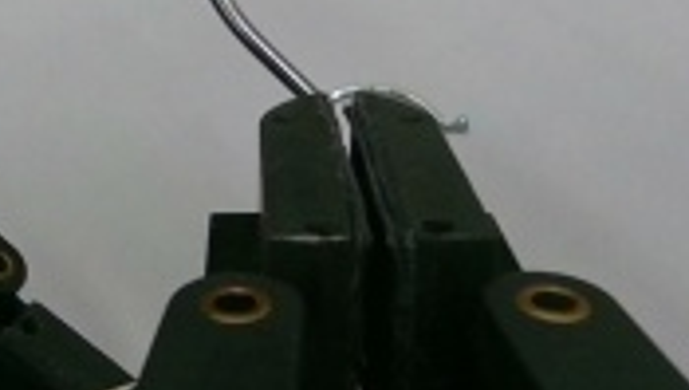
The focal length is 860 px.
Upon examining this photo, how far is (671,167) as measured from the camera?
0.244m

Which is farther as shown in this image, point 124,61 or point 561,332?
point 124,61

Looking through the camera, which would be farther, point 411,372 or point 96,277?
point 96,277

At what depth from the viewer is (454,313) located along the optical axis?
0.322ft

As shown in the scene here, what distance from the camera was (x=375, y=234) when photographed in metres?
0.104

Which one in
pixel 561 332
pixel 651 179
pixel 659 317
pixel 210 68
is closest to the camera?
pixel 561 332

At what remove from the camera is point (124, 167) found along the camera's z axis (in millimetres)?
246

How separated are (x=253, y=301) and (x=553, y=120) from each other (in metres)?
0.182

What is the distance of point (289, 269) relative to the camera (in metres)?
0.096

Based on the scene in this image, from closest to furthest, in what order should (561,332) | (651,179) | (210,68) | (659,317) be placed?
(561,332) < (659,317) < (651,179) < (210,68)

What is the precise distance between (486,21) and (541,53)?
2.1cm

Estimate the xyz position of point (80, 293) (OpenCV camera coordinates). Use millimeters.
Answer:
(-69, 26, 223)

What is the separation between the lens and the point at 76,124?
255 mm

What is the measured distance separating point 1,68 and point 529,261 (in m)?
0.173

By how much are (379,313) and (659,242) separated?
14.9 centimetres

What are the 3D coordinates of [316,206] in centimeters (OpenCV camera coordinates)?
(-0.3, 0.1, 10.1)

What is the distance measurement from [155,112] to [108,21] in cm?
4.5

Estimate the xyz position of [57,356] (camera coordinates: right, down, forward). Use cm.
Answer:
(-4.1, 2.3, 12.2)

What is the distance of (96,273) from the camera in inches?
8.90

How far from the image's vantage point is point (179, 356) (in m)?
0.079

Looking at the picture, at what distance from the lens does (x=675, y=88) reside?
26.0cm

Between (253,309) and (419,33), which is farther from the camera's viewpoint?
(419,33)
